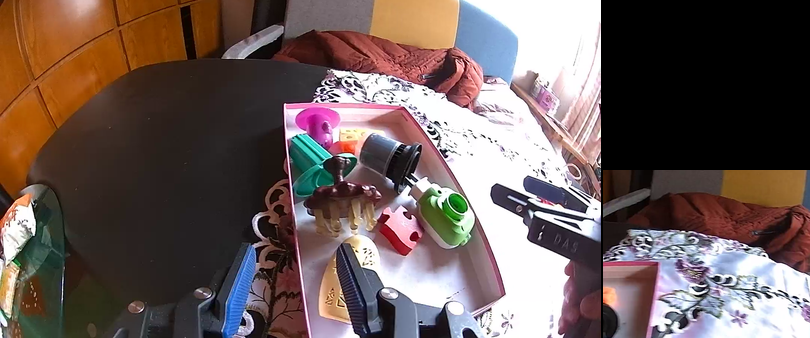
The real-world distance between pixel 712,290 and the cloth-covered desk located at 740,315 is approximately 62 mm.
Comparing how far the cloth-covered desk located at 740,315 and pixel 777,217 are from the camera, the nearer is the cloth-covered desk located at 740,315.
From the camera's viewpoint, the closer of pixel 702,311 and pixel 800,210 is pixel 702,311.
Subtracting the depth of pixel 712,290 from that of pixel 762,202 gives 558 mm.
The camera sees pixel 701,281 at a depth of 316 mm.
From the viewpoint of this photo, pixel 747,275 is 346 mm away.
The vector from pixel 762,202 to pixel 777,217 has a length of 208 mm.
